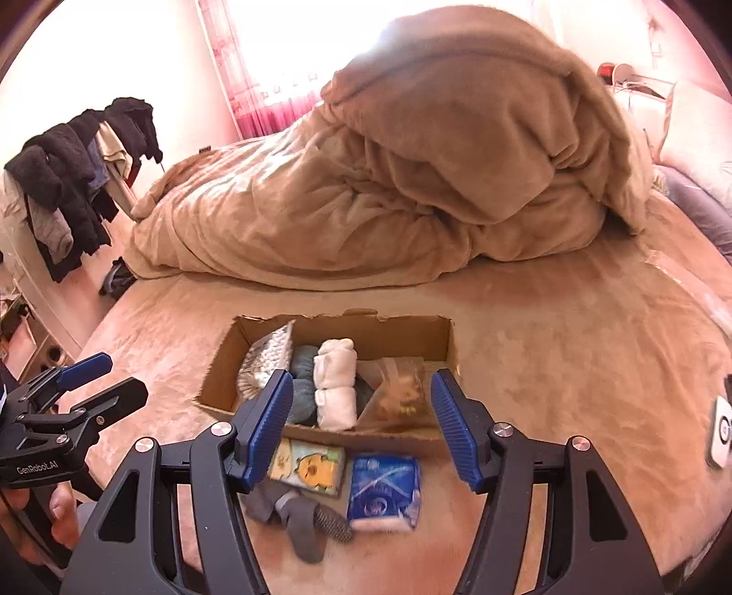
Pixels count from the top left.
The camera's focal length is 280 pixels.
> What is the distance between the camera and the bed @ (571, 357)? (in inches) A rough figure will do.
10 inches.
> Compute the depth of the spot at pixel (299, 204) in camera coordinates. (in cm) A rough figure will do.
The spot at pixel (299, 204) sits about 37 centimetres away.
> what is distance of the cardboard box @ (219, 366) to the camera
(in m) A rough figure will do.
0.28 metres or so.
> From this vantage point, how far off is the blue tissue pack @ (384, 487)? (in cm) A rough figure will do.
Its depth is about 20 centimetres.
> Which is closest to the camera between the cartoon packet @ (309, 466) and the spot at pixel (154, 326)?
The closer one is the cartoon packet @ (309, 466).
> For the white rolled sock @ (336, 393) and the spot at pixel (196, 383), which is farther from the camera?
The spot at pixel (196, 383).
